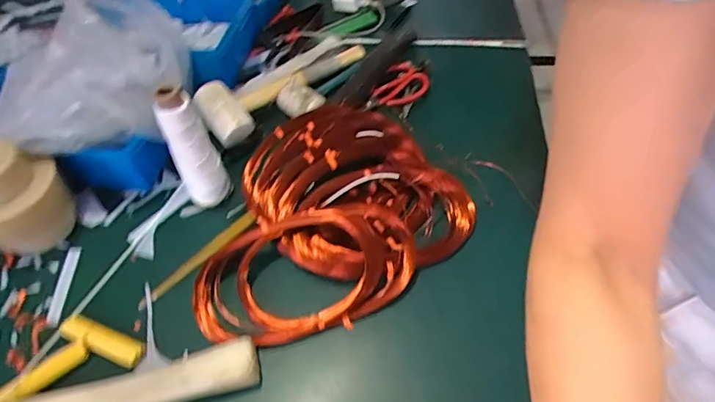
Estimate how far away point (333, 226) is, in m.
0.552
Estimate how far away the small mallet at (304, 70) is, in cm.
74.1
